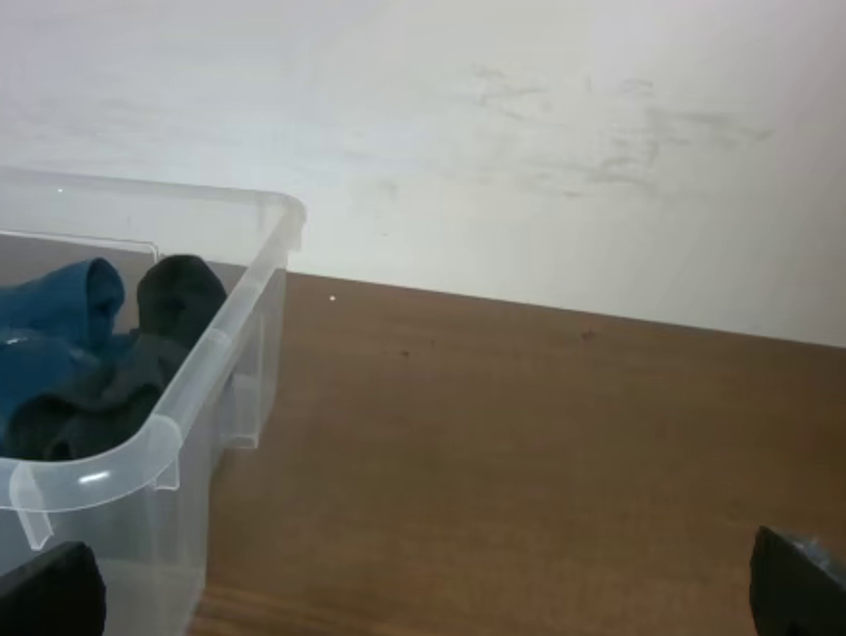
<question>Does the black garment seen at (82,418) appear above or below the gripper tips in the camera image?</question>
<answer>In the camera image, the black garment seen at (82,418) is above the gripper tips.</answer>
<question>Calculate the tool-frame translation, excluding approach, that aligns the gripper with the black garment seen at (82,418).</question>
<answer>The in-plane displacement from the gripper axis to the black garment seen at (82,418) amounts to 124 mm left and 55 mm down.</answer>
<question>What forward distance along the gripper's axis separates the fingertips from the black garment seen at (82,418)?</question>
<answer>The black garment seen at (82,418) is 136 mm ahead.</answer>
